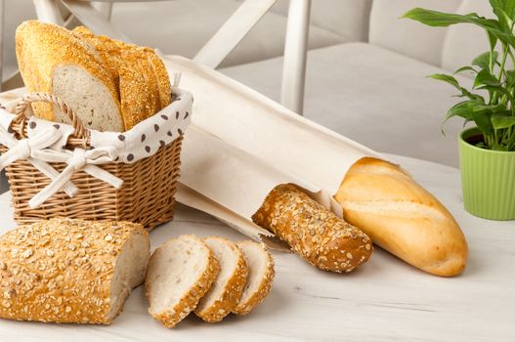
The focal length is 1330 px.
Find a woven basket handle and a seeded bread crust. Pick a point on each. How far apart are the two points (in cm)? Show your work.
Woven basket handle: at (50, 100), depth ≈ 172.2 cm
Seeded bread crust: at (313, 231), depth ≈ 181.0 cm
Difference in the image plane ≈ 38.5 cm
Depth difference = 181.0 - 172.2 = 8.8 cm
Distance = √(difference in the image plane² + depth difference²) = √(38.5² + 8.8²) = 39.5 cm
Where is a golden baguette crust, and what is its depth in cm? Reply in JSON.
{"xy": [403, 217], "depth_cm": 183.8}
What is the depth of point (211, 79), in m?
2.148
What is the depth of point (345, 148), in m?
1.976
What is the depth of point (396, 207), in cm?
185.9
